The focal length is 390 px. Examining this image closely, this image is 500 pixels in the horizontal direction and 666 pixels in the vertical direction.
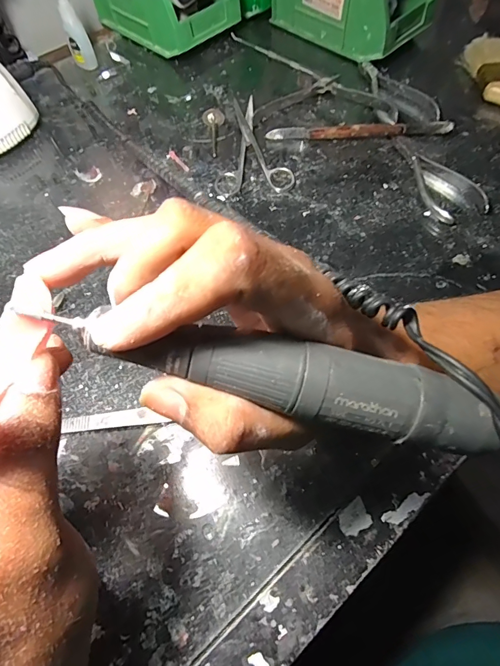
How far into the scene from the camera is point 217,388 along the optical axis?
13.0 cm

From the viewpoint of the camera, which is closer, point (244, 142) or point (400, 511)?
point (400, 511)

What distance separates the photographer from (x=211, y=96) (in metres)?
0.43

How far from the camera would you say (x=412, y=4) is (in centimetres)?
44.7

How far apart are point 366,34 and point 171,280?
0.47m

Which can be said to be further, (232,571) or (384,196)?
(384,196)

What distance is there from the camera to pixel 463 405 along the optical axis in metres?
0.13

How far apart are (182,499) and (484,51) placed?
0.53 m

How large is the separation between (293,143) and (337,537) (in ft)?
1.14

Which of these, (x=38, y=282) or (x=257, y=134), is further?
(x=257, y=134)

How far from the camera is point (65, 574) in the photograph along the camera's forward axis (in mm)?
128

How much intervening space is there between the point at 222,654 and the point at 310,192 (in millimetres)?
340

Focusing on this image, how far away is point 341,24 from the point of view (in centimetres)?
44.4

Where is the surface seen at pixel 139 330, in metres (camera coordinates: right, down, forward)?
(-0.032, -0.001, 0.113)

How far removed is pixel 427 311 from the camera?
217 millimetres

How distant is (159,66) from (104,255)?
440mm

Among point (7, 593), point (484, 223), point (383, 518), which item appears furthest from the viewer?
point (484, 223)

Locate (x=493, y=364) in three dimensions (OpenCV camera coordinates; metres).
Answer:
(0.125, 0.016, 0.201)

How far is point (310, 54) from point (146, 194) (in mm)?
292

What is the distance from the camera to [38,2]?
47.3cm

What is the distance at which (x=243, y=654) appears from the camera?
8.01 inches

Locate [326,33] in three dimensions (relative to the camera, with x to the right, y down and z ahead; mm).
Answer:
(90, -353, 463)

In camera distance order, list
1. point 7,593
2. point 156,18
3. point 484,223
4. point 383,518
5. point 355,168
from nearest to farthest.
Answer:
point 7,593 < point 383,518 < point 484,223 < point 355,168 < point 156,18
